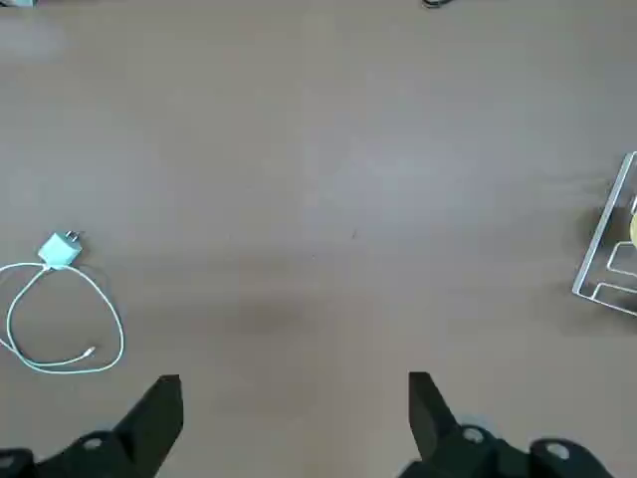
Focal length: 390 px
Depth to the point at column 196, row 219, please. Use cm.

60.4 cm

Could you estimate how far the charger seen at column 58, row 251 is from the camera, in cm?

58.8 cm

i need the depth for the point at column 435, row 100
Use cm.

57.9 cm

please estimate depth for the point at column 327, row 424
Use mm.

620 mm

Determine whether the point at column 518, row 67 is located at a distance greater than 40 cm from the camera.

yes

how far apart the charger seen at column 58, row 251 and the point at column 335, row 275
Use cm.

43.0 cm

